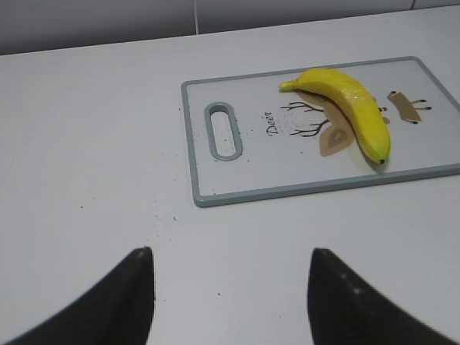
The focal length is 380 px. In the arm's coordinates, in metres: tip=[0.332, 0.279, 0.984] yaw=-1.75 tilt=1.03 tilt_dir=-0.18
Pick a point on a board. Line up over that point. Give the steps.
Board: at (198, 155)
Going straight down, the gripper lands: below the image
Gap right in the image ~ -0.034 m
Gap up in the image ~ 0.263 m
Image right, in the arm's axes = (cos(yaw), sin(yaw)) = (cos(-1.75), sin(-1.75)) = (-0.178, -0.984)
Image up, in the arm's axes = (-sin(yaw), cos(yaw)) = (0.984, -0.178)
Move = gap right * image right + gap up * image up = -0.034 * (-0.178, -0.984) + 0.263 * (0.984, -0.178) = (0.265, -0.013) m
Goal = tip + move = (0.332, 0.279) + (0.265, -0.013) = (0.597, 0.266) m
Length of the move = sqrt(0.265**2 + (-0.013)**2) = 0.265 m
Already lined up (within 0.02 m)? 0.265 >= 0.02, so no
